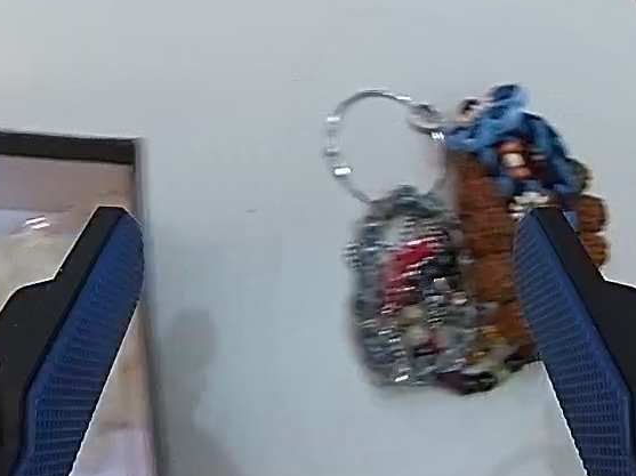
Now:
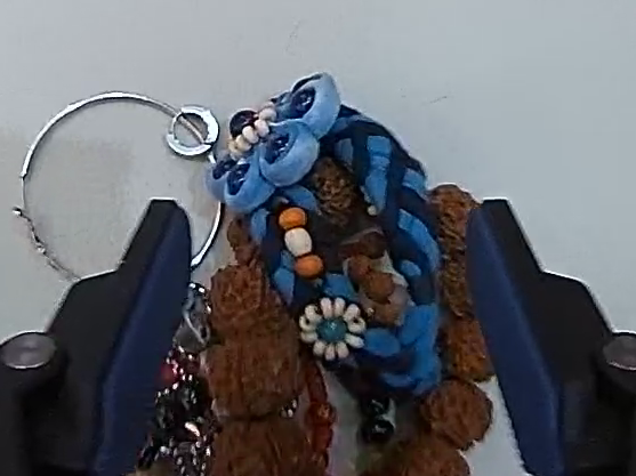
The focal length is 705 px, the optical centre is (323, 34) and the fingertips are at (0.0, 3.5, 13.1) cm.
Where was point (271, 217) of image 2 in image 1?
[494, 150]
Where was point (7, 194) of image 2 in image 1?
[306, 145]
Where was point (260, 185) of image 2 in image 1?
[490, 132]
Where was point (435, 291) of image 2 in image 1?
[572, 205]
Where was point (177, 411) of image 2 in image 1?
[432, 273]
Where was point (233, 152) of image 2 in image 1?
[462, 122]
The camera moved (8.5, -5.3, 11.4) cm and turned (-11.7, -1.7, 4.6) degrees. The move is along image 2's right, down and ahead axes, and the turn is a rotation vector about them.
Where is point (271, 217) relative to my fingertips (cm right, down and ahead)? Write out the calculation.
Match in image 1: (494, 150)
Lens distortion: small
With the camera's turn undone = (494, 150) rotated by (11.7, 1.7, -4.6) degrees = (517, -9)
Shift in x = 517 - 271 = 246 px
Pixels from centre = 517 - 323 = 194 px
Depth = (focal length * move right - pixels from centre * move ahead) / shift = (705 * 8.5 - 194 * 11.4) / 246 = (5992.5 - 2211.6) / 246 = 3780.9 / 246 = 15.4 cm
Right of the camera = (x - centre x) * depth / focal length = (271 - 323) * 15.4 / 705 = -1.1 cm
Down from the camera = (y - centre y) * depth / focal length = (217 - 34) * 15.4 / 705 = 4.0 cm
Offset = (right, down, depth) - fingertips = (-1.1, 4.0, 15.4) - (0.0, 3.5, 13.1) = (-1.1, 0.5, 2.3) cm
Would closing now pinch that exact spot? no
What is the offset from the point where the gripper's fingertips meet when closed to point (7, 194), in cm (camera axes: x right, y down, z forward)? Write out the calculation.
Match in image 1: (306, 145)
Lens distortion: too large to triangulate
Estimated depth: about 15.9 cm
Right of the camera: about -7.8 cm
Down from the camera: about 4.0 cm
Offset = (right, down, depth) - fingertips = (-7.8, 4.0, 15.9) - (0.0, 3.5, 13.1) = (-7.8, 0.5, 2.8) cm
Would closing now pinch that exact spot? no
